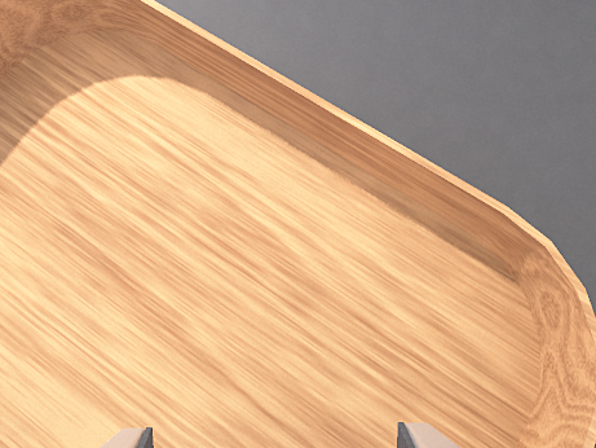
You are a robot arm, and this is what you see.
Is the spot at pixel (x=273, y=102) nearer than 40 cm to the camera or not?
Yes.
If I'm looking through this camera, how far away is the tray at (x=184, y=282)? I need it in cm.
20.3 cm.
How far from the camera would you say the spot at pixel (x=210, y=73) is? I need it in cm.
21.8 cm.
Tell me the distance between the camera and the spot at pixel (x=410, y=282). I need it in cm.
20.3 cm.
